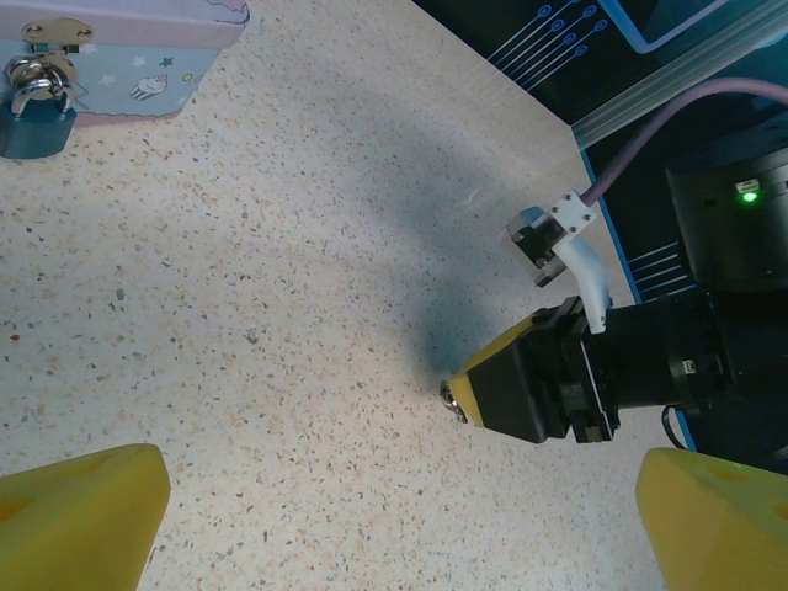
Which way does the padlock at pixel [33, 110] travel if it's shoved inward, toward the photo's middle, left or right?
=> right
Hooking the pale blue tin at pixel [137, 42] and towing it rightward across the picture would take it which way, toward the centre or away from the centre?
=> toward the centre
To bring the padlock at pixel [33, 110] to the middle of the view, should the image content be dragged right or left?
=> right
